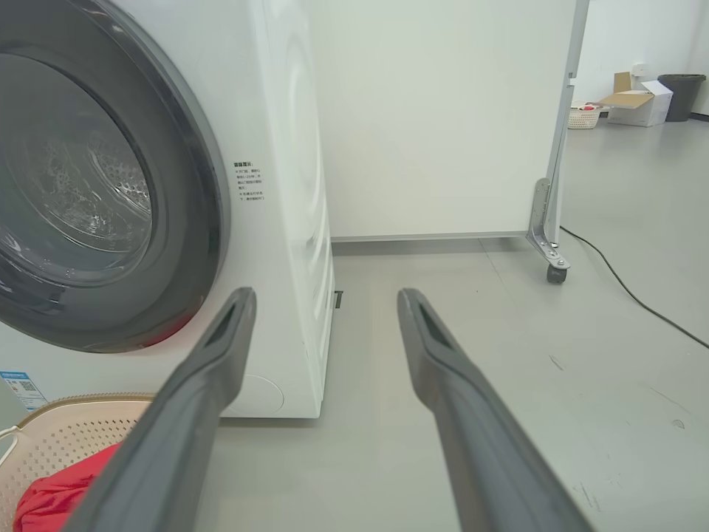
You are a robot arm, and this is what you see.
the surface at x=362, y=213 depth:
1063 millimetres.
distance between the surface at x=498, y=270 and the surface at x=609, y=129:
2117 millimetres.
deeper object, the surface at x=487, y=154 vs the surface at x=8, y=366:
The surface at x=487, y=154.
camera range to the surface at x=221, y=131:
388 millimetres.
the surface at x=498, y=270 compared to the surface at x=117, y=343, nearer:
The surface at x=117, y=343.
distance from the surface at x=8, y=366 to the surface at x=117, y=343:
303 millimetres.
